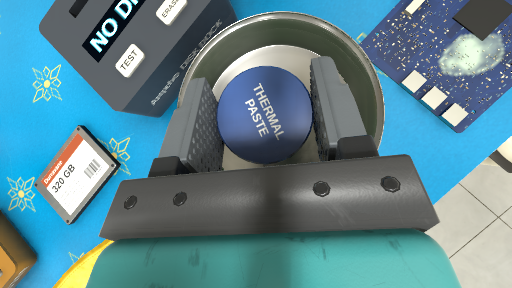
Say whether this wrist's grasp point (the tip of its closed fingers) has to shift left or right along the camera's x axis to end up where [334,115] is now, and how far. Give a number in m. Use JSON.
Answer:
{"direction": "right", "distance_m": 0.026}

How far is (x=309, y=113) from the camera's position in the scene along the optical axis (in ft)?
0.380

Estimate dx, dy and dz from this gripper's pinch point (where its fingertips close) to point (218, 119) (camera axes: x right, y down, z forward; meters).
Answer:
(-0.025, 0.015, -0.003)

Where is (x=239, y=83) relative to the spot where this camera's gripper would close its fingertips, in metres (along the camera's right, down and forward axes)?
(-0.013, -0.005, -0.006)

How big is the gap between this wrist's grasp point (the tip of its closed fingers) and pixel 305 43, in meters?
0.081

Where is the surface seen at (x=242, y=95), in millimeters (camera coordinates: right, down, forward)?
(-7, -27, 122)

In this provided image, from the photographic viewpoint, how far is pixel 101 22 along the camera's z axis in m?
0.194

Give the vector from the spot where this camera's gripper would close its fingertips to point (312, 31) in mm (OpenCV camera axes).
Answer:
(38, -55, 35)

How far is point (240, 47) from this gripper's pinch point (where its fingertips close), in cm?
7.8

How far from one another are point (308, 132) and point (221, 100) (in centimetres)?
5.1

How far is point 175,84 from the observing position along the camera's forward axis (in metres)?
0.222

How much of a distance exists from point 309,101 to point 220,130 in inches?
2.00

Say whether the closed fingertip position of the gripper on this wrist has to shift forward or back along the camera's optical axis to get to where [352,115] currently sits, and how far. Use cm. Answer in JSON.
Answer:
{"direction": "back", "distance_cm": 4.6}

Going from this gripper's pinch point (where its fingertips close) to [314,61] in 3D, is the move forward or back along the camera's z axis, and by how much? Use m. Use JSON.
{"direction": "back", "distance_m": 0.022}

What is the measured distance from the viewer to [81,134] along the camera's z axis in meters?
0.259

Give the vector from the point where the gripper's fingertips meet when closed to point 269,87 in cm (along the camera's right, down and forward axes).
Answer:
(0.3, -0.2, -0.9)

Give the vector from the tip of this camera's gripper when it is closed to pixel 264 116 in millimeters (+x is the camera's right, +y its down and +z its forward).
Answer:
(1, 13, -8)

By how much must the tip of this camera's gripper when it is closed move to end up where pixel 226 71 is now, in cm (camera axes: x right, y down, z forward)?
(-3.0, -3.6, 6.8)

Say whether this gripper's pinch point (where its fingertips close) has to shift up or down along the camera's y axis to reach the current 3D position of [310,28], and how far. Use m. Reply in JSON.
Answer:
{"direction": "up", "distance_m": 0.056}

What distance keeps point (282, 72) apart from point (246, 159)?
0.166 feet
